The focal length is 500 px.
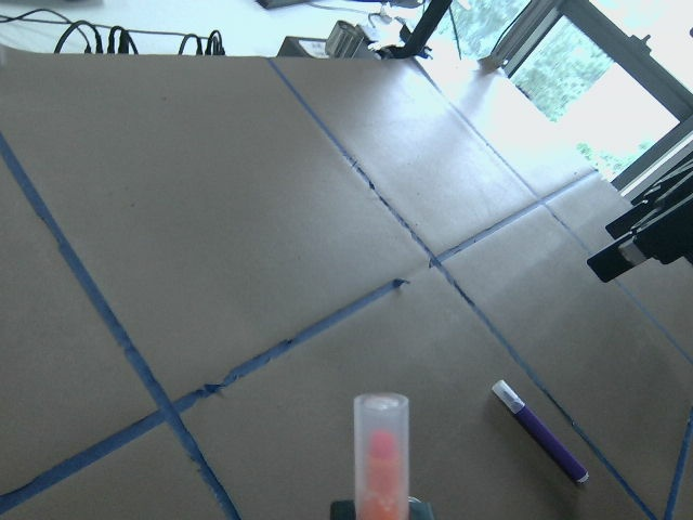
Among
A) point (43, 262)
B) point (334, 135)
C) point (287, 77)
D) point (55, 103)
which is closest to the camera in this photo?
point (43, 262)

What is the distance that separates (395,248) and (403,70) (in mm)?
485

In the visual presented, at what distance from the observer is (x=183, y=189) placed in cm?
57.6

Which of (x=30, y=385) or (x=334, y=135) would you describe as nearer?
(x=30, y=385)

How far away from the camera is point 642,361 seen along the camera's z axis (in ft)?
2.682

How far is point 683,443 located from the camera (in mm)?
733

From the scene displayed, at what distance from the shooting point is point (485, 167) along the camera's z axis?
956 mm

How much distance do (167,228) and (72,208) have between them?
0.088m

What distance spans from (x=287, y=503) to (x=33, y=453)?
177 millimetres

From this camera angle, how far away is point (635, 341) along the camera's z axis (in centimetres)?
84.5

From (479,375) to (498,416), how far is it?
0.056 m

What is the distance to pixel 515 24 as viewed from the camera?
1.290 m

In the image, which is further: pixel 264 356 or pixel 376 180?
pixel 376 180

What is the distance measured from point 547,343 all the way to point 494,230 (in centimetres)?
20.9

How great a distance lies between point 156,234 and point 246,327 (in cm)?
13.3

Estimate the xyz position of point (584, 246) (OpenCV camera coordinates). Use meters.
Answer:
(0.449, -0.031, 0.955)

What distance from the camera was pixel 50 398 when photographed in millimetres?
342

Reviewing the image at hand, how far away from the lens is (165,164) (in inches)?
23.18

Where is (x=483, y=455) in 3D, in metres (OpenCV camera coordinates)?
(0.143, 0.203, 0.529)

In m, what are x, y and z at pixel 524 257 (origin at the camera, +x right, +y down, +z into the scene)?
(0.297, -0.009, 0.843)

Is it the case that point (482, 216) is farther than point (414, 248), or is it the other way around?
point (482, 216)

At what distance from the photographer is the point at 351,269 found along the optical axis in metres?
0.638

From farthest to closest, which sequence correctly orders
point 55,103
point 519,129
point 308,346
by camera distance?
1. point 519,129
2. point 55,103
3. point 308,346
